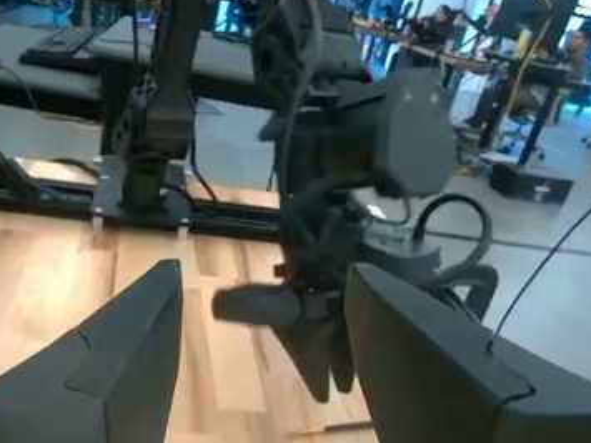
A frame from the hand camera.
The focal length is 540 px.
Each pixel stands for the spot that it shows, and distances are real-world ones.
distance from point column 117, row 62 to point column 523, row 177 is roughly 3771 millimetres
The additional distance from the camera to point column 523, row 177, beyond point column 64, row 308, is 3698 millimetres.
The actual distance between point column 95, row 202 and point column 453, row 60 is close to 4518 millimetres.
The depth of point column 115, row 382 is 60 millimetres.
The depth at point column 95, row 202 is 641 millimetres.
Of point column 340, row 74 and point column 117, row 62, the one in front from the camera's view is point column 340, row 74.
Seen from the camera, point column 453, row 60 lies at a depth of 4683 millimetres.
